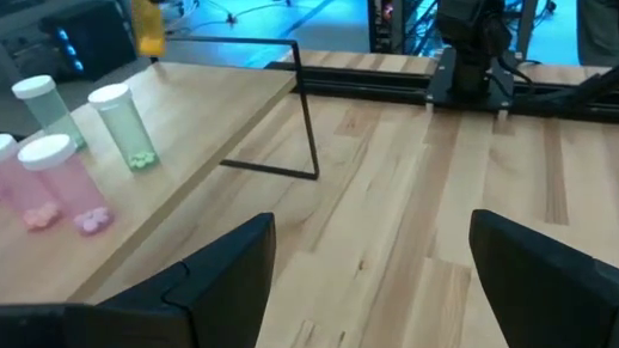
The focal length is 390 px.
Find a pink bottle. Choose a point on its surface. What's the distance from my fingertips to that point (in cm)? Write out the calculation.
Where the fingertips would meet: pixel (372, 229), depth ≈ 11.0 cm
Pink bottle: pixel (49, 158), depth ≈ 20.8 cm
Forward = object depth − fingertip depth = 20.8 − 11.0 = 9.8 cm
Right of the fingertips ≈ -16.6 cm
Down from the fingertips ≈ -2.1 cm
Straight-line distance = √(forward² + right² + down²) = √(9.8² + (-16.6)² + (-2.1)²) = 19.4 cm
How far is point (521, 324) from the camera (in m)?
0.082
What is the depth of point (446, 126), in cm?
56.4
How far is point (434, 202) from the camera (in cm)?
44.3
